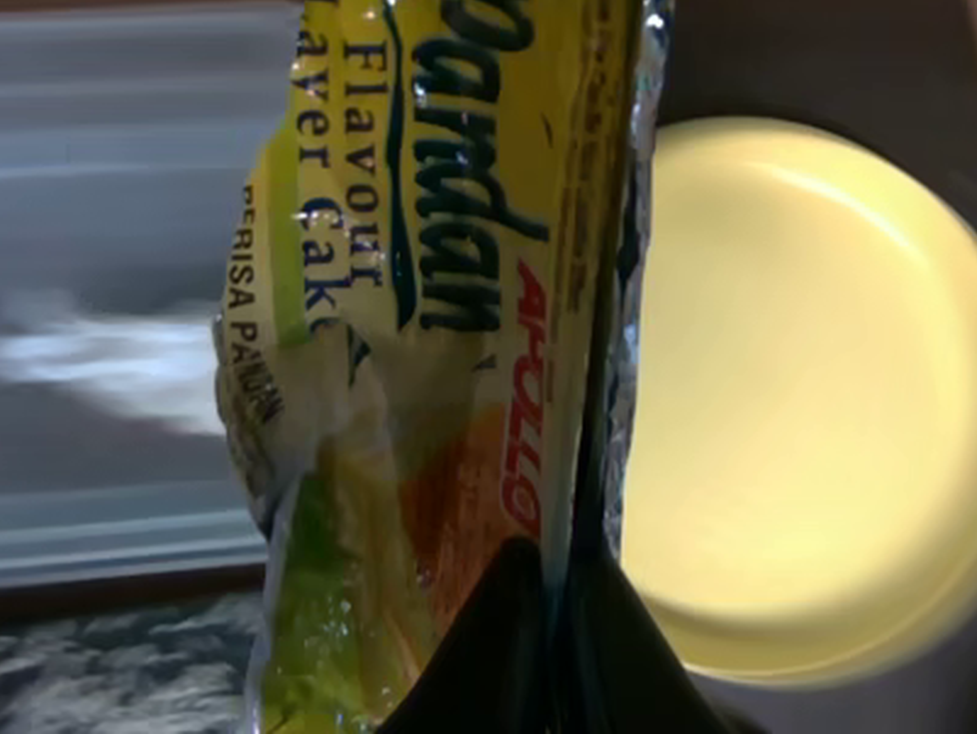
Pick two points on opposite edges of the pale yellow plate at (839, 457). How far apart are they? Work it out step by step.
True span: about 18.6 cm
Opposite edges: (816, 681), (865, 151)
Apparent span = sqrt((865 - 816)^2 + (681 - 151)^2) = 532 px
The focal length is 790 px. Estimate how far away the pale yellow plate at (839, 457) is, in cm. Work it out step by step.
Distance = focal length * true span / apparent span = 790 * 18.6 / 532 = 27.6 cm
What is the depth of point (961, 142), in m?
0.30
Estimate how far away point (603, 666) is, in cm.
6.3
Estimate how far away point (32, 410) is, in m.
0.28
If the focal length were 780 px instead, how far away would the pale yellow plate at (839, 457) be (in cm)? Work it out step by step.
Distance = focal length * true span / apparent span = 780 * 18.6 / 532 = 27.3 cm
